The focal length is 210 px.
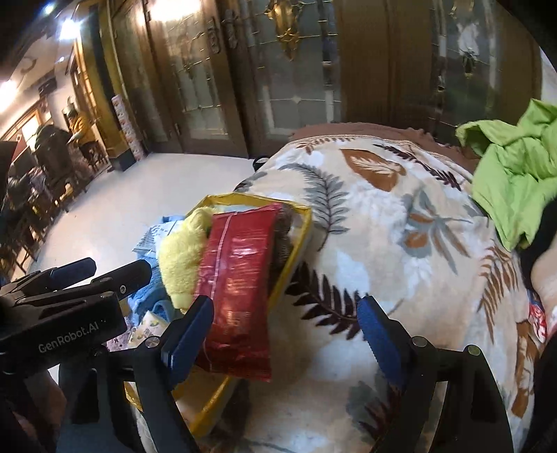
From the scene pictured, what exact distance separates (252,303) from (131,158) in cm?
268.3

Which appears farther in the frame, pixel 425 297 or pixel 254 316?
pixel 425 297

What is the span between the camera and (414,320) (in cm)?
19.7

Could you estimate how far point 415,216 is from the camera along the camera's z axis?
28.8 cm

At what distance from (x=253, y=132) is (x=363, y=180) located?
1160 millimetres

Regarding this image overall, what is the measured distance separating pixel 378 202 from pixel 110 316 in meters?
0.353

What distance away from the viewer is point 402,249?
250 millimetres

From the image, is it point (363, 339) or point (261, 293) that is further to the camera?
point (363, 339)

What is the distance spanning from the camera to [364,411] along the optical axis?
147 millimetres

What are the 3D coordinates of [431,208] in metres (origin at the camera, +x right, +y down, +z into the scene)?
(0.251, -0.053, 0.300)

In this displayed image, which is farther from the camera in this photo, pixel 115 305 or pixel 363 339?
pixel 363 339

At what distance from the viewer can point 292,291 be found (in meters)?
0.247

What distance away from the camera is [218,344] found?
0.148 m

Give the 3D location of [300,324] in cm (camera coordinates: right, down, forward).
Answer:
(1.7, 9.1, 21.8)

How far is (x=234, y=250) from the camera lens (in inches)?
7.72

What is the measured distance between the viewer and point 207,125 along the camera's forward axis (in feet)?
4.599

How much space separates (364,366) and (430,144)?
1.763ft

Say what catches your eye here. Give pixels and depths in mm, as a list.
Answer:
- leaf-print blanket (400, 251): 249 mm
